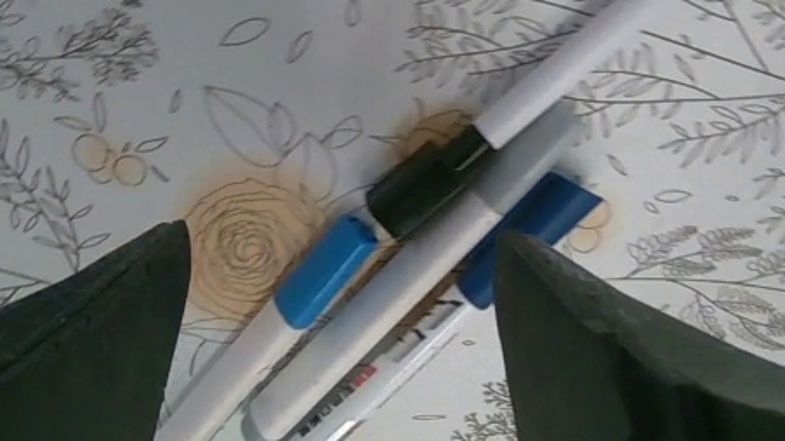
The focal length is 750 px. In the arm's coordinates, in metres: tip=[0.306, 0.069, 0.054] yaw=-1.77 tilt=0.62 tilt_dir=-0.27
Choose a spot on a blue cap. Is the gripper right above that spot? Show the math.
Blue cap: at (329, 266)
Going straight down, the gripper lands at: (329, 188)
Error right in the image ≈ 0.000 m
Error up in the image ≈ -0.018 m
Image right, in the arm's axes = (cos(yaw), sin(yaw)) = (cos(-1.77), sin(-1.77)) = (-0.198, -0.980)
Image up, in the arm's axes = (-sin(yaw), cos(yaw)) = (0.980, -0.198)
Move = error right × image right + error up × image up = 0.000 × (-0.198, -0.980) + (-0.018) × (0.980, -0.198) = (-0.018, 0.004) m
New position = tip + move = (0.306, 0.069) + (-0.018, 0.004) = (0.288, 0.073) m
Length of the move = √((-0.018)² + 0.004²) = 0.018 m
Lined up (within 0.02 m)? 0.018 < 0.02, so yes
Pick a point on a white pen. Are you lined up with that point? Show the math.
White pen: at (457, 228)
Going straight down, the gripper lands at: (329, 188)
Error right in the image ≈ 0.031 m
Error up in the image ≈ -0.008 m
Image right, in the arm's axes = (cos(yaw), sin(yaw)) = (cos(-1.77), sin(-1.77)) = (-0.198, -0.980)
Image up, in the arm's axes = (-sin(yaw), cos(yaw)) = (0.980, -0.198)
Move = error right × image right + error up × image up = 0.031 × (-0.198, -0.980) + (-0.008) × (0.980, -0.198) = (-0.014, -0.029) m
New position = tip + move = (0.306, 0.069) + (-0.014, -0.029) = (0.292, 0.040) m
Length of the move = √((-0.014)² + (-0.029)²) = 0.032 m
Lined up (within 0.02 m)? 0.032 ≥ 0.02, so no
